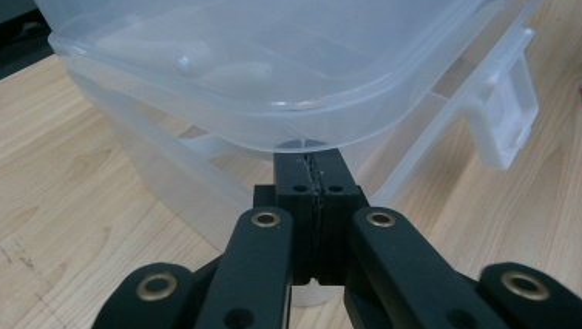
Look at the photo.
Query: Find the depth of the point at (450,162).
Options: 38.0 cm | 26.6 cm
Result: 26.6 cm
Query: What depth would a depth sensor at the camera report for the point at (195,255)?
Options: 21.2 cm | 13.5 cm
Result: 21.2 cm
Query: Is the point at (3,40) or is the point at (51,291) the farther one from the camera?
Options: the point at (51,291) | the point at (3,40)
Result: the point at (3,40)
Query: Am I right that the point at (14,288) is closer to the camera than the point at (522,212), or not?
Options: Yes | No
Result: Yes
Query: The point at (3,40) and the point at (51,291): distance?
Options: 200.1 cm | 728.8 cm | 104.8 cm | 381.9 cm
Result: 200.1 cm
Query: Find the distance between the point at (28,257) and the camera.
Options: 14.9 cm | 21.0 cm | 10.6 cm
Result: 21.0 cm
